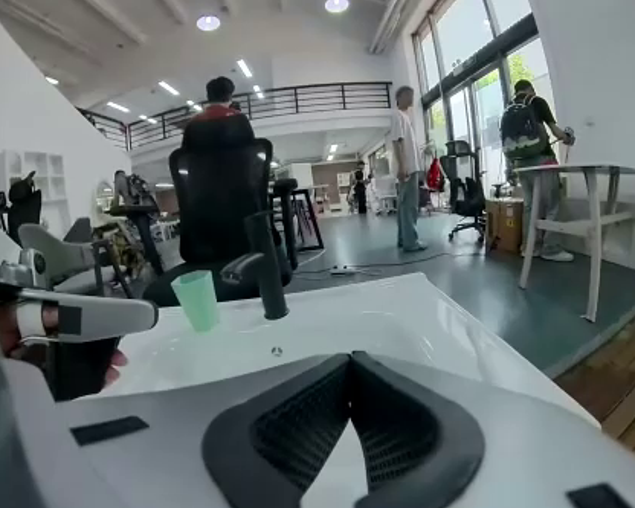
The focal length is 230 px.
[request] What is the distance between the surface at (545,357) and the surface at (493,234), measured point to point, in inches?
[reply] It comes to 63.2 inches.
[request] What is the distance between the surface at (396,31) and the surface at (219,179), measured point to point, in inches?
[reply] It comes to 244.0 inches.
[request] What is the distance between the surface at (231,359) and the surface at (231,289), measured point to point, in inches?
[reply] It comes to 16.7 inches.
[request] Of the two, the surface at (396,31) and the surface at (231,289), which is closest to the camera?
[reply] the surface at (231,289)
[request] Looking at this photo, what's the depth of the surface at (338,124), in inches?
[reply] Somewhere near 209.1 inches.
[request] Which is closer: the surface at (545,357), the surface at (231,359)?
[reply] The surface at (231,359) is closer.
